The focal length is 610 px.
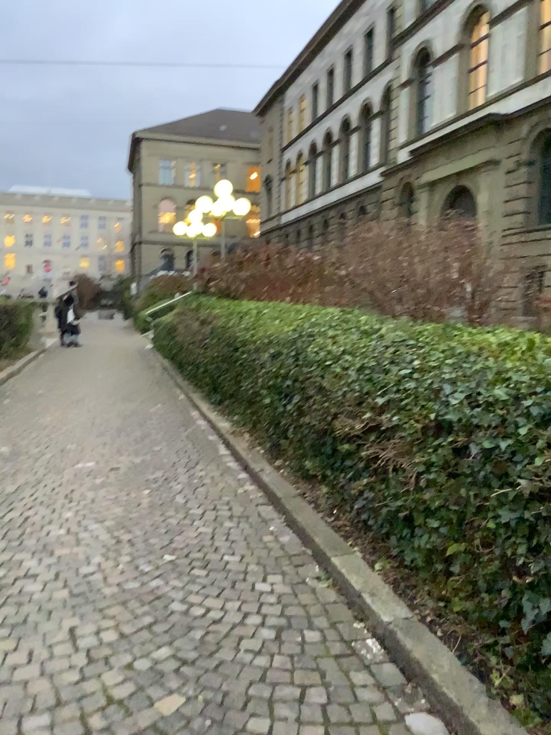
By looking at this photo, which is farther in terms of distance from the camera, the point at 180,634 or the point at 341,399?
the point at 341,399

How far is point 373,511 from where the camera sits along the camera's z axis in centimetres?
343

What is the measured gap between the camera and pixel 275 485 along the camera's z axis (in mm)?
4555

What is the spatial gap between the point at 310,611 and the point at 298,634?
199mm

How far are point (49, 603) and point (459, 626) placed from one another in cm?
188

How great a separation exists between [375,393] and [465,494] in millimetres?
1115

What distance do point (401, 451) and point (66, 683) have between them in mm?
1944

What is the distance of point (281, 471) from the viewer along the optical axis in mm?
4766

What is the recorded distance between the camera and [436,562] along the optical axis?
110 inches

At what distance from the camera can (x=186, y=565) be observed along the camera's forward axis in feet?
10.9

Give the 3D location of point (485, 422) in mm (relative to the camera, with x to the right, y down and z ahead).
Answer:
(918, 273, 2645)

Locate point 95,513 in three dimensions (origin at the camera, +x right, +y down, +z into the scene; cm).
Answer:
(-120, 103, 406)

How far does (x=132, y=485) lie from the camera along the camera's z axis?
4.59 meters

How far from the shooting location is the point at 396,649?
247cm

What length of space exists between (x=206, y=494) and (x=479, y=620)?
2428 mm

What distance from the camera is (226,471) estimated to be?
4926mm

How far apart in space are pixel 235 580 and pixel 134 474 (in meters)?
1.92

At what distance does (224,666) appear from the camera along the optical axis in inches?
95.0

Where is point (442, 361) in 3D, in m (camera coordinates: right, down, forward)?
(0.91, 0.01, 3.30)
